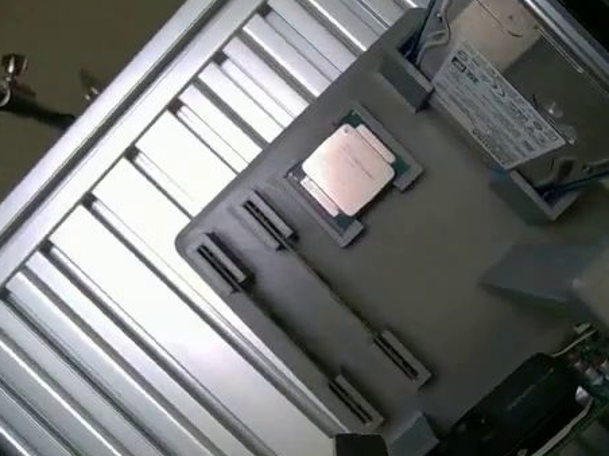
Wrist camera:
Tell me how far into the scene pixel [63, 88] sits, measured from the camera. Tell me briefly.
1249mm from the camera.
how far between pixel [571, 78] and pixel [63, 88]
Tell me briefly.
~1280mm
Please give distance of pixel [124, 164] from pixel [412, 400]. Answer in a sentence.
That's roughly 226mm.
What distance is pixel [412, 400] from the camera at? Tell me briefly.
Somewhere near 305mm.
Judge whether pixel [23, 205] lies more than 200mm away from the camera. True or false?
True.
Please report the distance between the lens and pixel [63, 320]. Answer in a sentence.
The camera is 331mm from pixel [63, 320].
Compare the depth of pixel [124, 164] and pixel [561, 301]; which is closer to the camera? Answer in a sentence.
Pixel [561, 301] is nearer the lens.
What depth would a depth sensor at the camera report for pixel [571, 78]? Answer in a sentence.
I'd estimate 180mm.
